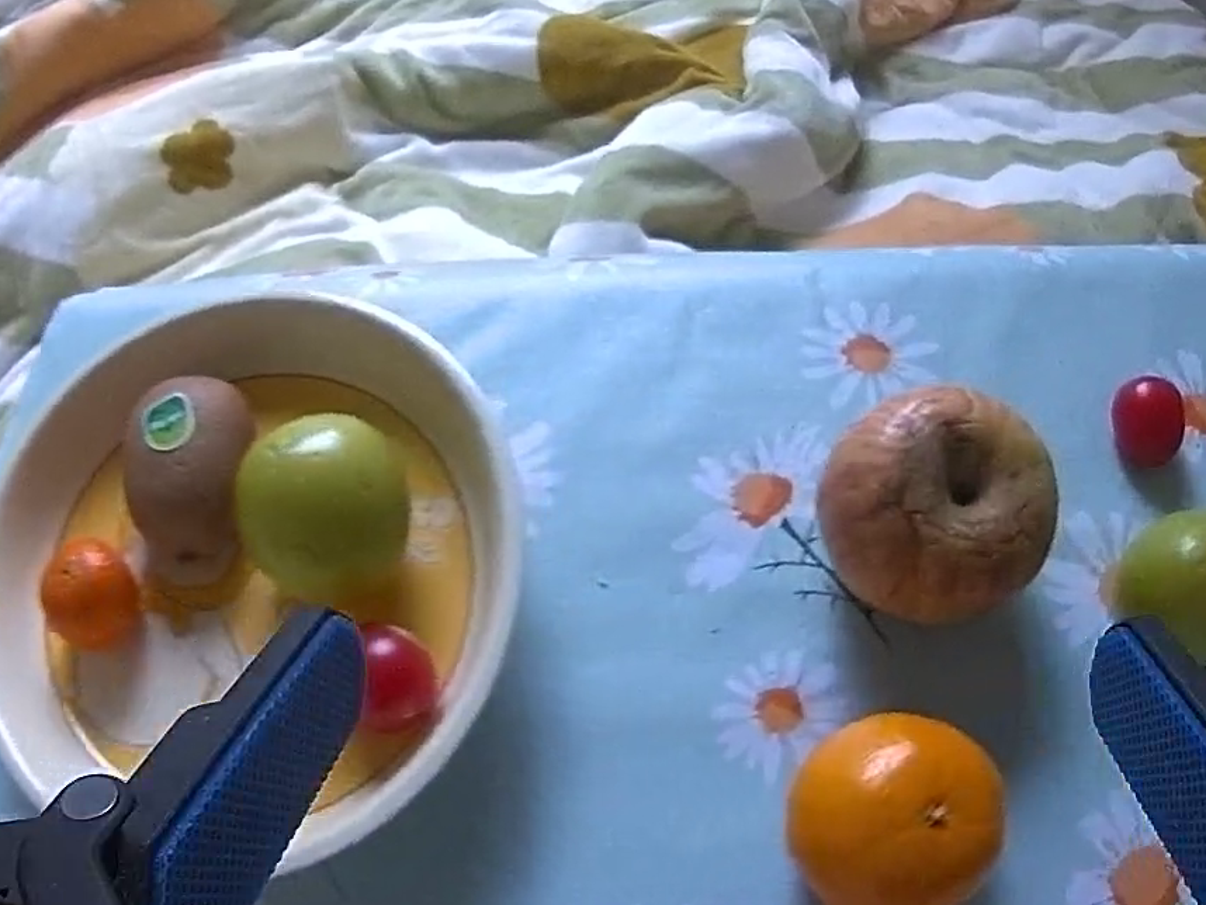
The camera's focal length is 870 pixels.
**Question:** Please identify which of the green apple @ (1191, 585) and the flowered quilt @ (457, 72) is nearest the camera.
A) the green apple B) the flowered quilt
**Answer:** A

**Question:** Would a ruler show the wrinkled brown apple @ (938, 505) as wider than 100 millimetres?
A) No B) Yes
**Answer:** A

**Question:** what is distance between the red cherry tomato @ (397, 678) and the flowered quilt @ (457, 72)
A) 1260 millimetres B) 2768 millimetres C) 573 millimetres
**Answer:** C

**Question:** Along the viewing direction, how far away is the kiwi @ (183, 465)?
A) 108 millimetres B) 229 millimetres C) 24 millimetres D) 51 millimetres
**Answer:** B

